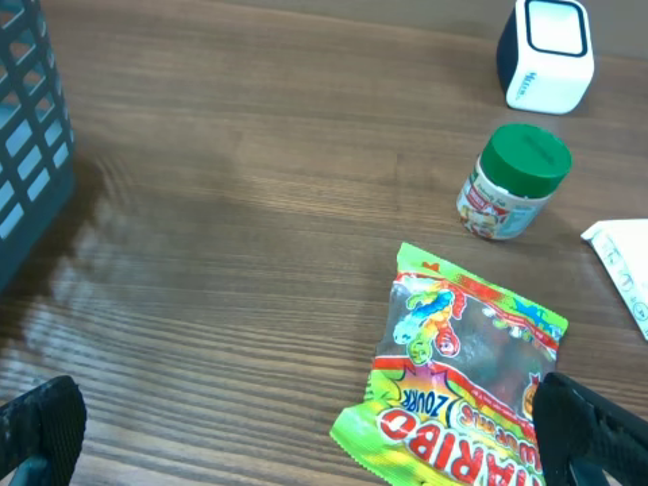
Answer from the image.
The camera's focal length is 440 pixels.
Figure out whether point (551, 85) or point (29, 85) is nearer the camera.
point (29, 85)

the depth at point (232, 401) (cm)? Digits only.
29.4

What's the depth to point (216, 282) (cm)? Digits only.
34.7

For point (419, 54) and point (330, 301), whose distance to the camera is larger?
point (419, 54)

